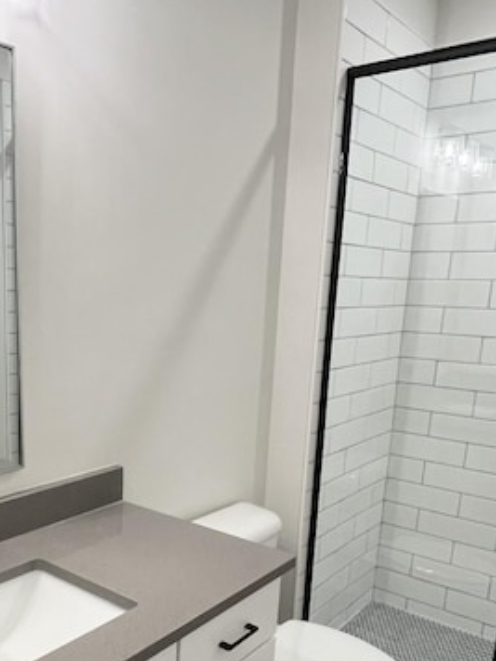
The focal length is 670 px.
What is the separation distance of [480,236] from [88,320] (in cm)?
175

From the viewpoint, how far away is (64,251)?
4.88ft

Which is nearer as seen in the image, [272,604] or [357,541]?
[272,604]

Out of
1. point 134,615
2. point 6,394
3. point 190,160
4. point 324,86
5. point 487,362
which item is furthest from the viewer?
point 487,362

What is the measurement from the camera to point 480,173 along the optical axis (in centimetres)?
279

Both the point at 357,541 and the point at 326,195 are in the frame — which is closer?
the point at 326,195

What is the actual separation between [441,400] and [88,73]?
75.1 inches

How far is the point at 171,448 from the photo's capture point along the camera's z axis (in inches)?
72.6

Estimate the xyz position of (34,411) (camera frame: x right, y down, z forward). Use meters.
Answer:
(-0.48, 0.19, 1.43)

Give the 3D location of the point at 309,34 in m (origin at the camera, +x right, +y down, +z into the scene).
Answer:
(0.15, -0.86, 2.23)

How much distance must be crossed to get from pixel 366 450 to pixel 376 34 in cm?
144

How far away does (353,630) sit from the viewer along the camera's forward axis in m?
2.68

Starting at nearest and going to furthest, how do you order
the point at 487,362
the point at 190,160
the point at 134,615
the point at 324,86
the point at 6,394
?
1. the point at 134,615
2. the point at 6,394
3. the point at 190,160
4. the point at 324,86
5. the point at 487,362

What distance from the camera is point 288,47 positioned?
223 centimetres

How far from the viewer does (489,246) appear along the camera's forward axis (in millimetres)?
2756

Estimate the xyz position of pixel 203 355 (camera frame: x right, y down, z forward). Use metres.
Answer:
(-0.14, 0.09, 1.95)

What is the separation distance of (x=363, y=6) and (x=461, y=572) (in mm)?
2076

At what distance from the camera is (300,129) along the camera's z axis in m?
2.25

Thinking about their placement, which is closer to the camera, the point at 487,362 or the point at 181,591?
the point at 181,591

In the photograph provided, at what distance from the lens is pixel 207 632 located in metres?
1.15

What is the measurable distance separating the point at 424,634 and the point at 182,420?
1562 mm

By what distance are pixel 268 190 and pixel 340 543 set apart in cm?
136

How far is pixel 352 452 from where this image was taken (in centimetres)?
259
